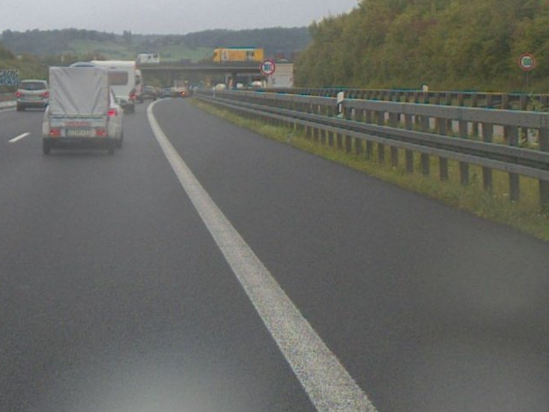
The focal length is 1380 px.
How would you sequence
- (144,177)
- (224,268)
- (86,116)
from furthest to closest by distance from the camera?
(86,116), (144,177), (224,268)

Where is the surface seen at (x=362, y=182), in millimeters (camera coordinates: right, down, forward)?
(1347, -349, 21572)

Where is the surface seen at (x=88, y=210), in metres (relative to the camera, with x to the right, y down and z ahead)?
(-2.19, 0.05, 16.23)

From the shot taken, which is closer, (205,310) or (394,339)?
(394,339)

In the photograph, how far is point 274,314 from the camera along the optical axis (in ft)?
30.5

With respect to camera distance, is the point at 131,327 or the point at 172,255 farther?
the point at 172,255

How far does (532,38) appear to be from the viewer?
7665 cm

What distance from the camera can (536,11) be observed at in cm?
8108

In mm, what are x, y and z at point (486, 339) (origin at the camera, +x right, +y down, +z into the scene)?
(1253, 749, 8495)

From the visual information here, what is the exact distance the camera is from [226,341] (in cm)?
834

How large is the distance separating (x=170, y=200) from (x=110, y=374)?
35.6ft

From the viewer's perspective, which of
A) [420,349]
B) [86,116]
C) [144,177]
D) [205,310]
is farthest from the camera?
[86,116]

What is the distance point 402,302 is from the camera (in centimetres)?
991

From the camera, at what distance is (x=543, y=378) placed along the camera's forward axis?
7557 millimetres

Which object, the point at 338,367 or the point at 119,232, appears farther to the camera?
the point at 119,232

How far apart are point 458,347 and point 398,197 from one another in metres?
10.9

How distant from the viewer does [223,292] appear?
10229 mm

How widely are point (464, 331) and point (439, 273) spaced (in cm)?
271

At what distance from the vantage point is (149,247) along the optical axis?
12.6 meters

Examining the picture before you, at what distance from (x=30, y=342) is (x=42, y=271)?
115 inches

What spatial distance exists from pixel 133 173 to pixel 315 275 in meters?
12.3

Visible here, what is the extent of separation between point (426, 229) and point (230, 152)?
15785 millimetres

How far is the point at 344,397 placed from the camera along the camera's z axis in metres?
6.88
